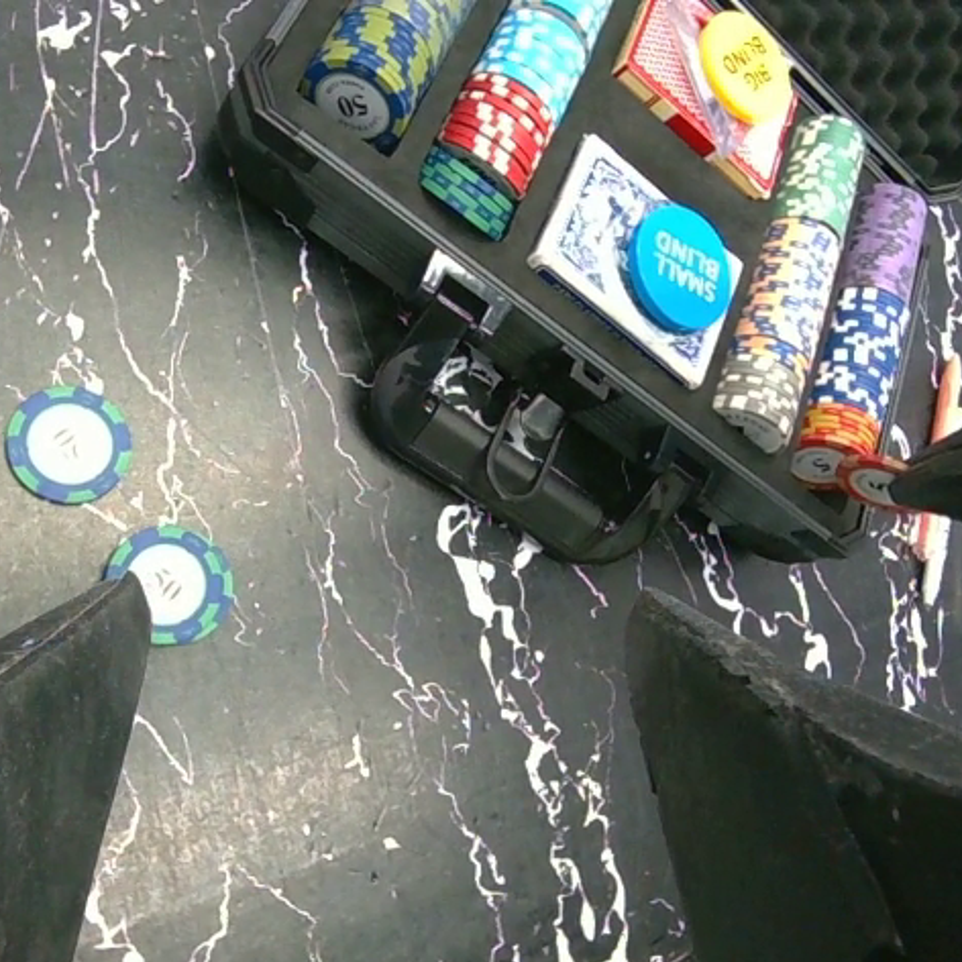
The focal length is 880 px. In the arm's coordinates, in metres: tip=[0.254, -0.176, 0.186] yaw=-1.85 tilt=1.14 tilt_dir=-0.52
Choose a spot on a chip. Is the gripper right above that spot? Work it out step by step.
Chip: pixel (178, 565)
Spot straight below the gripper: (144, 639)
Offset right in the image ≈ 0.007 m
Offset up in the image ≈ 0.025 m
Image right, in the arm's axes = (cos(yaw), sin(yaw)) = (cos(-1.85), sin(-1.85)) = (-0.276, -0.961)
Image up, in the arm's axes = (-sin(yaw), cos(yaw)) = (0.961, -0.276)
Move = offset right * image right + offset up * image up = 0.007 * (-0.276, -0.961) + 0.025 * (0.961, -0.276) = (0.022, -0.014) m
Target = tip + move = (0.254, -0.176) + (0.022, -0.014) = (0.276, -0.190) m
Distance to move = sqrt(0.022^2 + (-0.014)^2) = 0.026 m
Lined up (within 0.02 m)? 0.026 >= 0.02, so no
